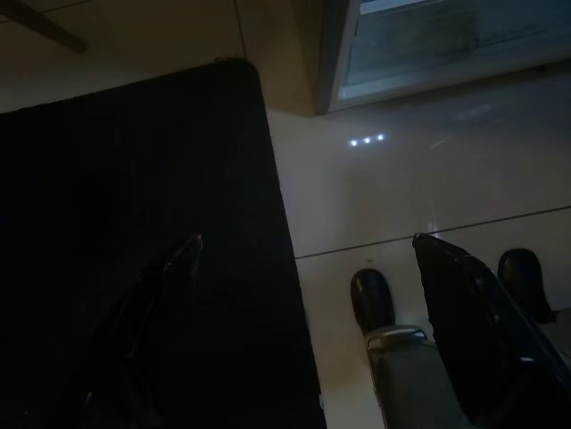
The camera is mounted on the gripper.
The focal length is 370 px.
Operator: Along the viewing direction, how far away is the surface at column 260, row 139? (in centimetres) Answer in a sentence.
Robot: Along the camera's viewing axis, the surface at column 260, row 139 is 65 cm out.
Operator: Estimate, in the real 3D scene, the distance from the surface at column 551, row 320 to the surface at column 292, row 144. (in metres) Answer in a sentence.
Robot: A straight line from the surface at column 551, row 320 to the surface at column 292, row 144 would be 0.51 m long.
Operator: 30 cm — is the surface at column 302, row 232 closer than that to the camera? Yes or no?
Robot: no
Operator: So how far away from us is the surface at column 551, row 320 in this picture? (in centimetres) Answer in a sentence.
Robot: The camera sees the surface at column 551, row 320 at a depth of 57 cm.
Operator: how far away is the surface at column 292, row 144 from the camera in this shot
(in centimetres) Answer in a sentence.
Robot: The surface at column 292, row 144 lies at roughly 64 cm from the camera.
